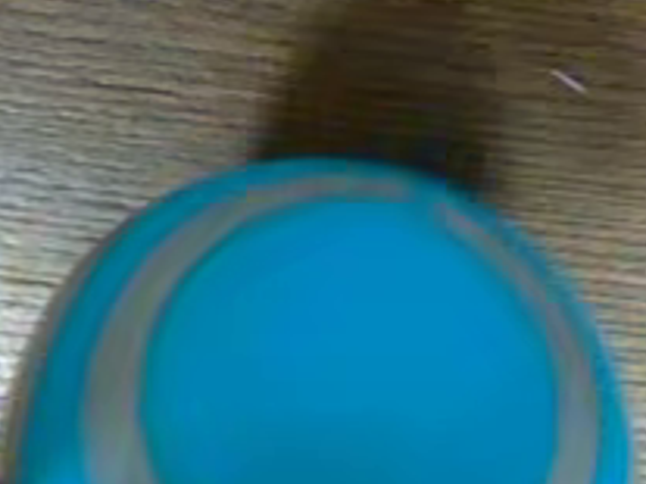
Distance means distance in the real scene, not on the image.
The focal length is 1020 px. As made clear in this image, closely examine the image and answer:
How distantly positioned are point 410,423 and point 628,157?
0.170ft

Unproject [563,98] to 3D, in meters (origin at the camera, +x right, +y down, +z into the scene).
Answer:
(0.028, -0.017, 0.114)

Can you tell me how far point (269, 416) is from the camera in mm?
80

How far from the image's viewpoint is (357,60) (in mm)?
117

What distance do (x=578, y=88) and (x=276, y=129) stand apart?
0.119 feet

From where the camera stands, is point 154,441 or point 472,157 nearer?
point 154,441

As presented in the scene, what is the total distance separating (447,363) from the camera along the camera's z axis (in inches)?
3.23

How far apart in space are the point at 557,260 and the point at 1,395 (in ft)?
0.260

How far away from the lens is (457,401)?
0.081 meters

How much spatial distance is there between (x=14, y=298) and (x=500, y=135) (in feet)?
0.224

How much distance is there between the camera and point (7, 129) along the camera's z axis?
130 millimetres

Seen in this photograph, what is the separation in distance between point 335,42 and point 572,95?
0.092ft

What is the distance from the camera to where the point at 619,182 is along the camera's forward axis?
0.117 meters

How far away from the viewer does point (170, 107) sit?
12.5 cm

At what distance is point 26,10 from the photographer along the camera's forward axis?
0.123 metres

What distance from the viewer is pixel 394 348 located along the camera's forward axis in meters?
0.082

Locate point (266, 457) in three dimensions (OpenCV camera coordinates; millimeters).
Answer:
(-4, 16, 79)

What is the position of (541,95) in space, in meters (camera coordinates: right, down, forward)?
(0.025, -0.017, 0.115)

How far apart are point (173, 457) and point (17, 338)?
0.070m
